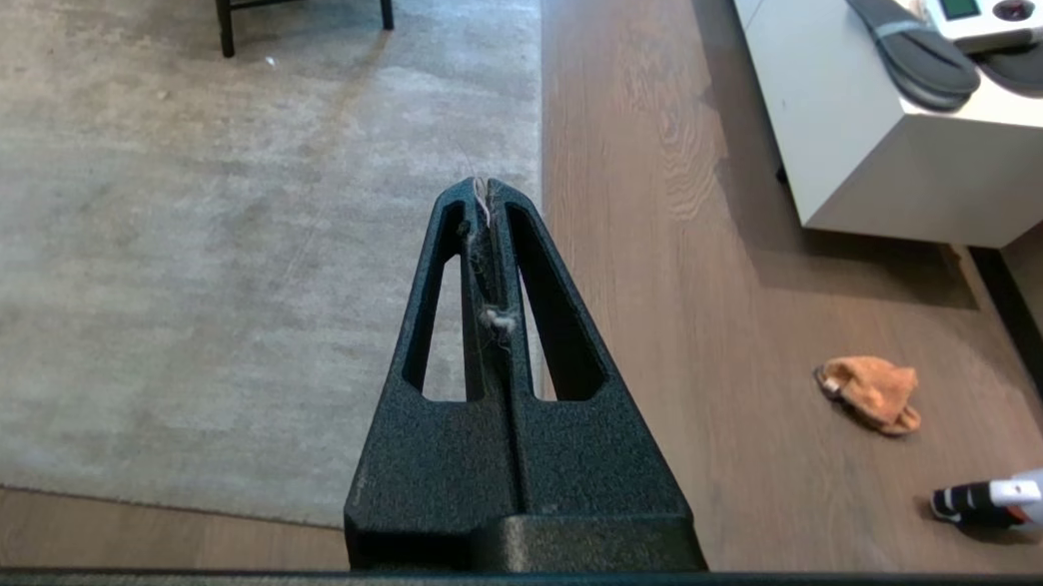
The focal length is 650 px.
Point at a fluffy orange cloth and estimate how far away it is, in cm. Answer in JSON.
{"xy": [862, 382], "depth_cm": 109.7}
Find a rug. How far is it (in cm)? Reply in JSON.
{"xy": [108, 220], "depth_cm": 126.1}
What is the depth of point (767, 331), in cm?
120.8
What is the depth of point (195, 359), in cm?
110.8
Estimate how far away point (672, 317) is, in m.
1.21
